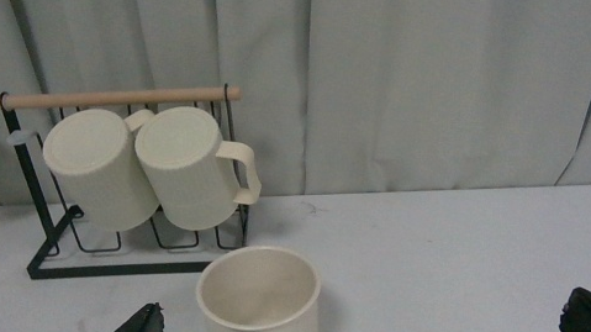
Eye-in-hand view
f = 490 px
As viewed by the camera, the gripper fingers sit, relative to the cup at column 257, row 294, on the right.
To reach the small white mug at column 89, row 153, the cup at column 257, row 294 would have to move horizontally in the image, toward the left.
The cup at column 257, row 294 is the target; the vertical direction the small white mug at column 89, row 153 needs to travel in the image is down.
